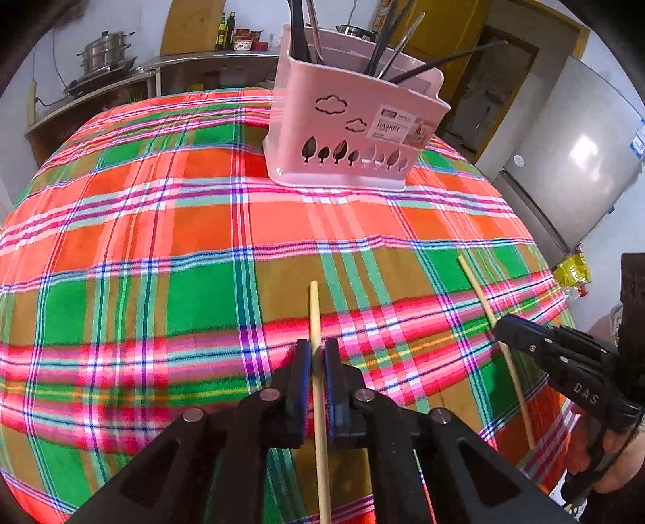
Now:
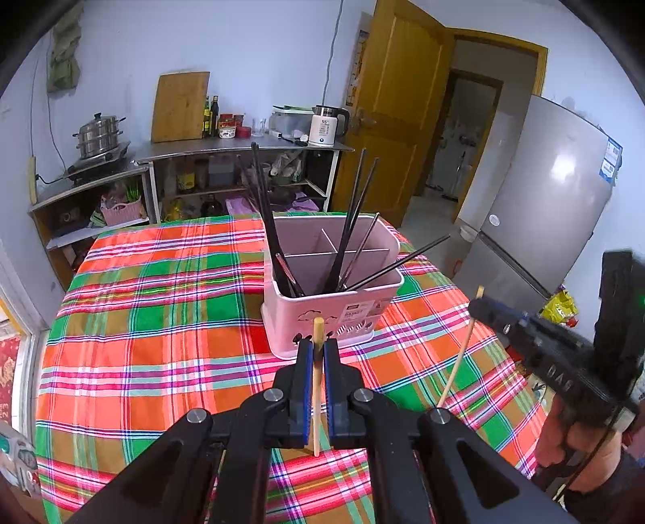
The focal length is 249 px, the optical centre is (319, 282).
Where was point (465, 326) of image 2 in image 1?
[504, 218]
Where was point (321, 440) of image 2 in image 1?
[334, 293]
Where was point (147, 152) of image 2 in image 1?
[155, 61]
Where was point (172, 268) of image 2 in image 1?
[164, 115]
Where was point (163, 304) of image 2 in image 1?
[143, 139]
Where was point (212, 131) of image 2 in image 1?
[226, 44]
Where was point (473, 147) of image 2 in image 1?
[498, 104]
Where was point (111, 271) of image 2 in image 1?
[96, 132]
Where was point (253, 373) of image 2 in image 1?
[238, 191]
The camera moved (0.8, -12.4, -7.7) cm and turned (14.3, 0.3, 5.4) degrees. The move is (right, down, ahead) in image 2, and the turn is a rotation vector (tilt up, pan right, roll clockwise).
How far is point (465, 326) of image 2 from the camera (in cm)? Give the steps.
Same point in image 1: (504, 218)
Lens distortion: too large to triangulate
Depth by eye ≈ 37.7 cm
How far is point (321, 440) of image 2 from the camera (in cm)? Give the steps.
Same point in image 1: (334, 293)
Lens distortion: too large to triangulate
Depth by eye ≈ 22.3 cm
